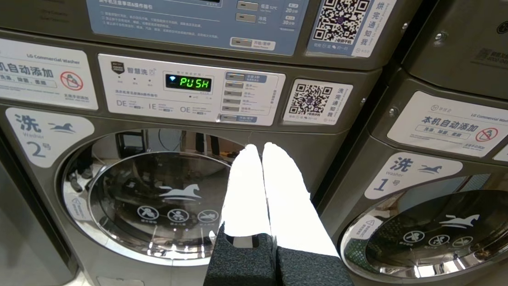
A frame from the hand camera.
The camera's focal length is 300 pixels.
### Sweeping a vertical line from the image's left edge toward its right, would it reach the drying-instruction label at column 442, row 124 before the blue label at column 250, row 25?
no

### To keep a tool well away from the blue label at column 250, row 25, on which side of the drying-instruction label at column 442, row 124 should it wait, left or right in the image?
right

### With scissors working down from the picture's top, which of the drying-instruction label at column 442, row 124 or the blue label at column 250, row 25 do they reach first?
the blue label

